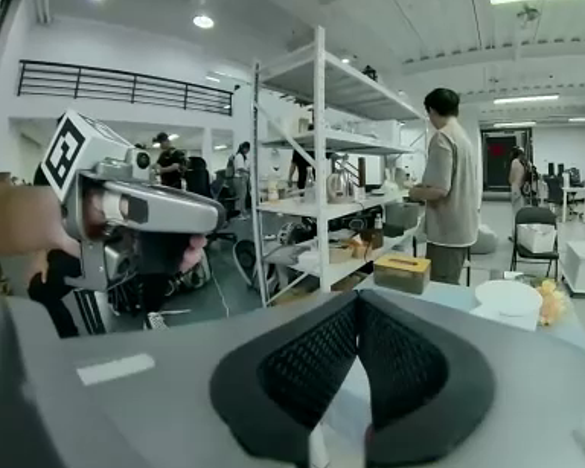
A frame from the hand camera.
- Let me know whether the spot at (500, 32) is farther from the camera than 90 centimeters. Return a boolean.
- true
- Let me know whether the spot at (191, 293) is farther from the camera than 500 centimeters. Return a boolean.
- false
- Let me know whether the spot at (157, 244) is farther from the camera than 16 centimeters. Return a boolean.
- true
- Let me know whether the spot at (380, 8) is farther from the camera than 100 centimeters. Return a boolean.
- true
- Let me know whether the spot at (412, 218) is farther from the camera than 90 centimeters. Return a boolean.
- true
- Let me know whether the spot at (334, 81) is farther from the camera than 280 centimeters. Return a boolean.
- false
